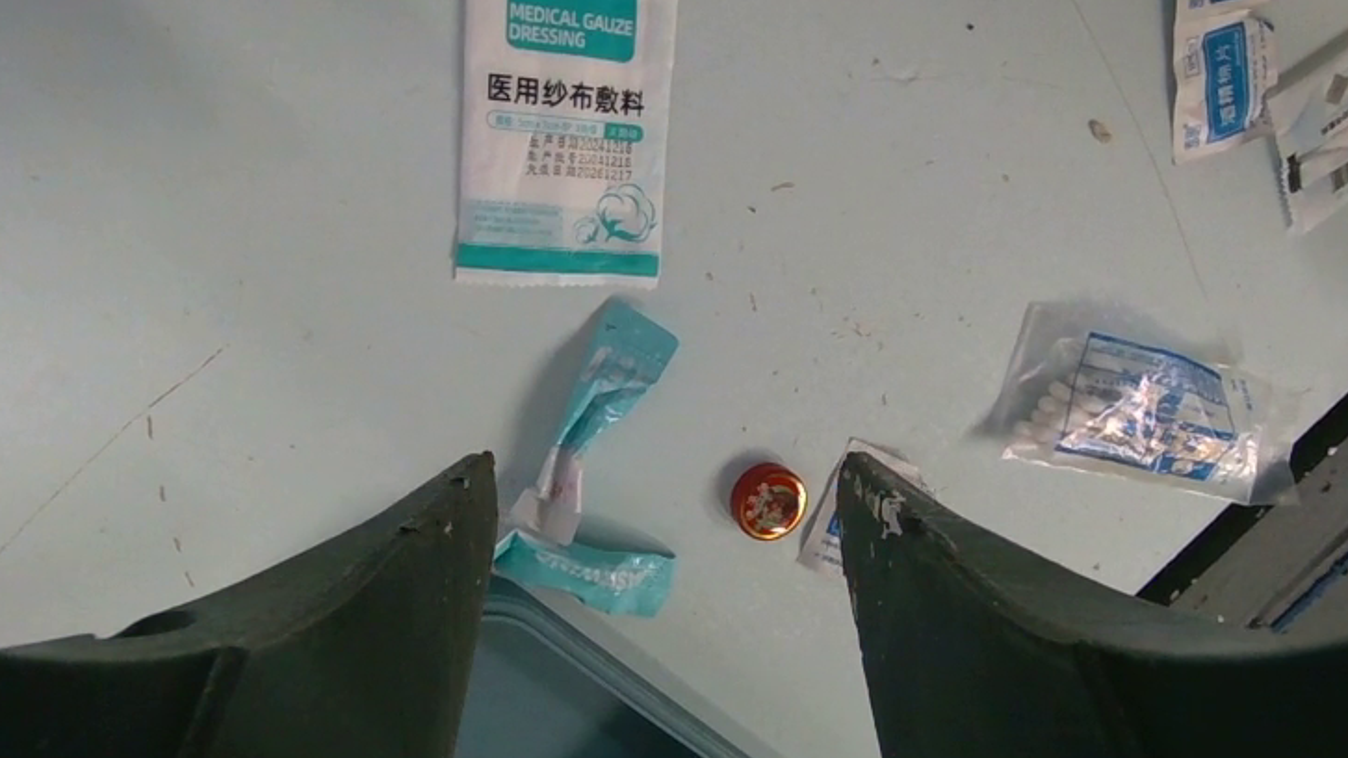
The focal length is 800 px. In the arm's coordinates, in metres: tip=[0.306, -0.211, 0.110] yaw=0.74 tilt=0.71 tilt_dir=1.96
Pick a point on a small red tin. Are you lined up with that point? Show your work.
Small red tin: at (769, 502)
Where the gripper would land if lowered vertically: (572, 365)
Offset right in the picture: about 0.065 m
Offset up in the picture: about -0.050 m
Picture right, in the arm's axes = (cos(yaw), sin(yaw)) = (cos(0.74), sin(0.74)) = (0.738, 0.674)
Picture up, in the arm's axes = (-sin(yaw), cos(yaw)) = (-0.674, 0.738)
Move = offset right * picture right + offset up * picture up = 0.065 * (0.738, 0.674) + (-0.050) * (-0.674, 0.738) = (0.082, 0.007) m
Goal = tip + move = (0.306, -0.211) + (0.082, 0.007) = (0.388, -0.204) m
Length of the move = sqrt(0.082^2 + 0.007^2) = 0.082 m
Lined up (within 0.02 m)? 0.082 >= 0.02, so no
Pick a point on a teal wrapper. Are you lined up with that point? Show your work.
Teal wrapper: at (600, 391)
Where the gripper would land if lowered vertically: (572, 365)
Offset right in the picture: about 0.007 m
Offset up in the picture: about -0.007 m
Picture right, in the arm's axes = (cos(yaw), sin(yaw)) = (cos(0.74), sin(0.74)) = (0.738, 0.674)
Picture up, in the arm's axes = (-sin(yaw), cos(yaw)) = (-0.674, 0.738)
Move = offset right * picture right + offset up * picture up = 0.007 * (0.738, 0.674) + (-0.007) * (-0.674, 0.738) = (0.010, 0.000) m
Goal = tip + move = (0.306, -0.211) + (0.010, 0.000) = (0.316, -0.211) m
Length of the move = sqrt(0.010^2 + 0.000^2) = 0.010 m
Lined up (within 0.02 m)? 0.010 < 0.02, so yes
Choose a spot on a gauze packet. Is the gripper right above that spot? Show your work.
Gauze packet: at (569, 101)
Where the gripper would land if lowered vertically: (572, 365)
Offset right in the picture: about 0.001 m
Offset up in the picture: about 0.076 m
Picture right, in the arm's axes = (cos(yaw), sin(yaw)) = (cos(0.74), sin(0.74)) = (0.738, 0.674)
Picture up, in the arm's axes = (-sin(yaw), cos(yaw)) = (-0.674, 0.738)
Move = offset right * picture right + offset up * picture up = 0.001 * (0.738, 0.674) + 0.076 * (-0.674, 0.738) = (-0.050, 0.057) m
Goal = tip + move = (0.306, -0.211) + (-0.050, 0.057) = (0.256, -0.154) m
Length of the move = sqrt((-0.050)^2 + 0.057^2) = 0.076 m
Lined up (within 0.02 m)? 0.076 >= 0.02, so no
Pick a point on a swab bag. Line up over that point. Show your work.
Swab bag: at (1142, 411)
Where the gripper would land if lowered vertically: (572, 365)
Offset right in the picture: about 0.211 m
Offset up in the picture: about -0.027 m
Picture right, in the arm's axes = (cos(yaw), sin(yaw)) = (cos(0.74), sin(0.74)) = (0.738, 0.674)
Picture up, in the arm's axes = (-sin(yaw), cos(yaw)) = (-0.674, 0.738)
Move = offset right * picture right + offset up * picture up = 0.211 * (0.738, 0.674) + (-0.027) * (-0.674, 0.738) = (0.174, 0.122) m
Goal = tip + move = (0.306, -0.211) + (0.174, 0.122) = (0.480, -0.089) m
Length of the move = sqrt(0.174^2 + 0.122^2) = 0.213 m
Lined up already (within 0.02 m)? 0.213 >= 0.02, so no
